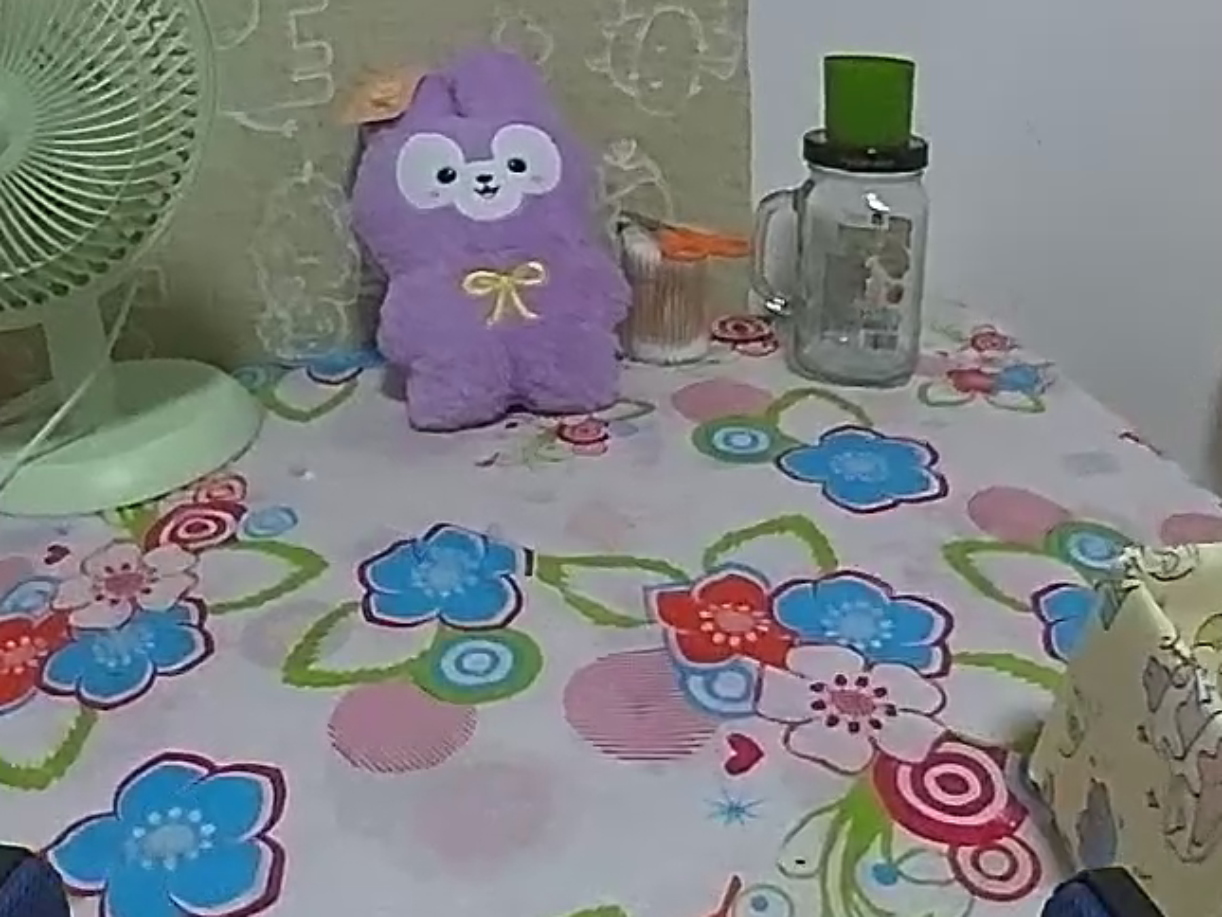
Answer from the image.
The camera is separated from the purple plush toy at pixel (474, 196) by 61 centimeters.
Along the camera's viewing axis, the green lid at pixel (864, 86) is 58 centimeters out.
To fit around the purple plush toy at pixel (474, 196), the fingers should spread 12 centimeters.
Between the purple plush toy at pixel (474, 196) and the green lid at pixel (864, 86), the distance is 22 centimeters.
